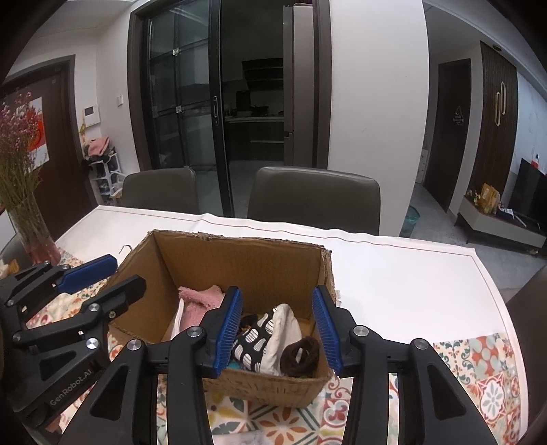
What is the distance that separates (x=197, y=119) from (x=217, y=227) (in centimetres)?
122.9

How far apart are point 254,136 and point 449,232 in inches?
118.60

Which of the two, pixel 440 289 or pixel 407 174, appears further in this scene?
pixel 407 174

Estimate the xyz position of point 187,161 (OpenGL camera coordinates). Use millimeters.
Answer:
(-732, 604, -1537)

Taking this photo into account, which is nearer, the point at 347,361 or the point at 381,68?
the point at 347,361

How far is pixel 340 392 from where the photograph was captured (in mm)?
212

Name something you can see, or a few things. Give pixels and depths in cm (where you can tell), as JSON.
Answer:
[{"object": "brown scrunchie", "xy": [301, 356], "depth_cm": 18.6}, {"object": "chairs", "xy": [315, 198], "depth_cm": 56.4}, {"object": "patterned tablecloth", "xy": [492, 376]}, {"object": "pouch", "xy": [263, 338], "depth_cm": 20.3}]

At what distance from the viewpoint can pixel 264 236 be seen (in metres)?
0.497

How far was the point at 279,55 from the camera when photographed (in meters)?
2.316

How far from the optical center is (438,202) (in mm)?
2303

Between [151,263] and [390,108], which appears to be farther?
[390,108]

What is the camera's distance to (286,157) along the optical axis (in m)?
1.516

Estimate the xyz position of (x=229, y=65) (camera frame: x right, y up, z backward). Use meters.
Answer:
(-0.757, 2.750, -2.515)

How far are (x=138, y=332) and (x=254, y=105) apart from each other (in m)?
3.655

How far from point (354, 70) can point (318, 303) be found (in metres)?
1.260

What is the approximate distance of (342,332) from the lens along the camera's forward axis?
0.255 ft

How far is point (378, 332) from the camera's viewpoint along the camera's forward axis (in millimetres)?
282

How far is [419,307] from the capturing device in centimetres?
30.8
